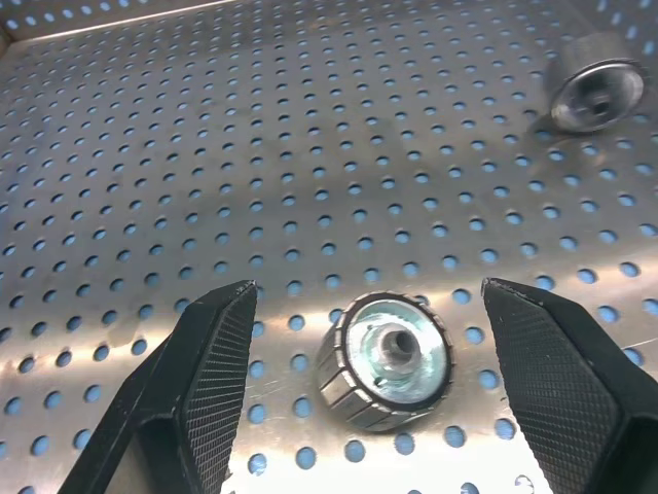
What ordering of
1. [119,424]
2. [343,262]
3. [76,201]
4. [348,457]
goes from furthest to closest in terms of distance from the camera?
[76,201]
[343,262]
[348,457]
[119,424]

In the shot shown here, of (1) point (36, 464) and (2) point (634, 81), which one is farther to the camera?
(2) point (634, 81)

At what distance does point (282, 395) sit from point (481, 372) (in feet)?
0.25

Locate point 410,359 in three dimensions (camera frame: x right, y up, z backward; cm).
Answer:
(3.2, -4.1, -14.8)

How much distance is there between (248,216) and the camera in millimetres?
210

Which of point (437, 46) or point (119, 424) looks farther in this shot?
point (437, 46)

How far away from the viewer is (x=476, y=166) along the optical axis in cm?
21.1

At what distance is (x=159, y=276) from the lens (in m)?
0.20

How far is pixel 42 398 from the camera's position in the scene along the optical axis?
6.64 inches

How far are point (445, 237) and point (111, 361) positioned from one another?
15.8 centimetres

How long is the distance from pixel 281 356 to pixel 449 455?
0.234 feet

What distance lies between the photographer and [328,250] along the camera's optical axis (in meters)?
0.19

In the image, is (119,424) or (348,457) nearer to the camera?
(119,424)

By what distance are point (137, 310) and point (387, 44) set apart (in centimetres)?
23.5

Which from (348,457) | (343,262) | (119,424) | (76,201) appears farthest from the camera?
(76,201)

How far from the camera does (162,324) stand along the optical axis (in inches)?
7.15

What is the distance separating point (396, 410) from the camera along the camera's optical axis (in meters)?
0.14

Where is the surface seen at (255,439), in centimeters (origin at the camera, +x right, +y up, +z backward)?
(-2.5, -7.1, -15.0)

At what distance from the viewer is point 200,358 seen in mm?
68

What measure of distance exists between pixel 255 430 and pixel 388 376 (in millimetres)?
54

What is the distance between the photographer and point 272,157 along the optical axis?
0.23 meters

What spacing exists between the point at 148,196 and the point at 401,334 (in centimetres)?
16.0

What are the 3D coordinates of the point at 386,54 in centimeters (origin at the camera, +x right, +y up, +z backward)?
(4.2, 13.2, -27.7)
